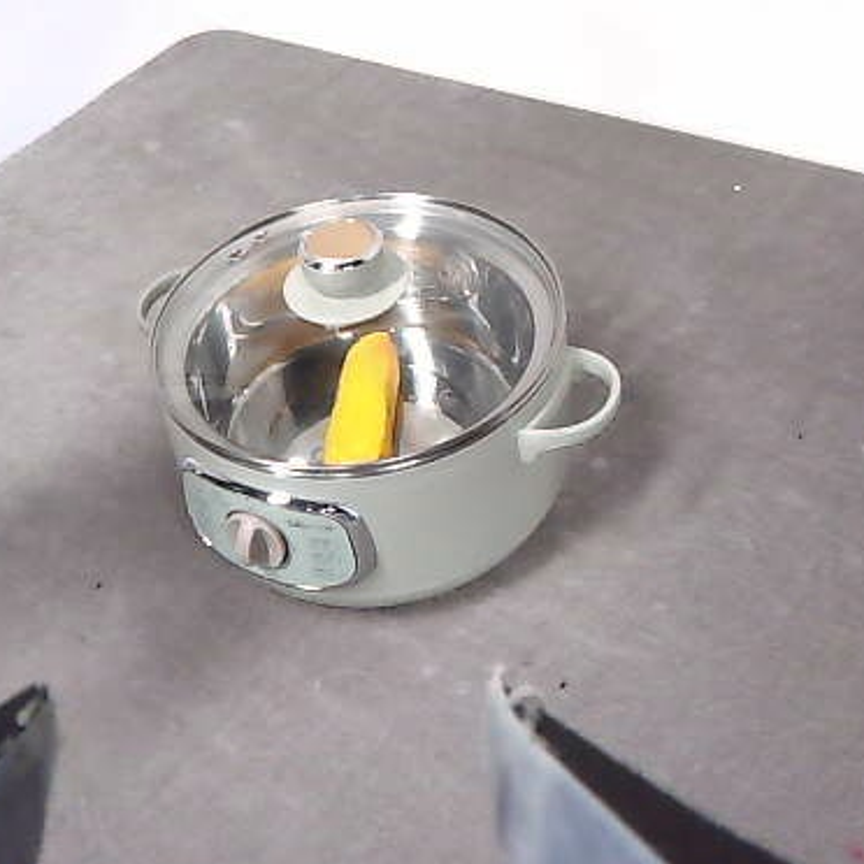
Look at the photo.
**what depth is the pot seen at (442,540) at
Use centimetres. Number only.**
56.6

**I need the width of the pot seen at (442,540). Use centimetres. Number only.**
24.8

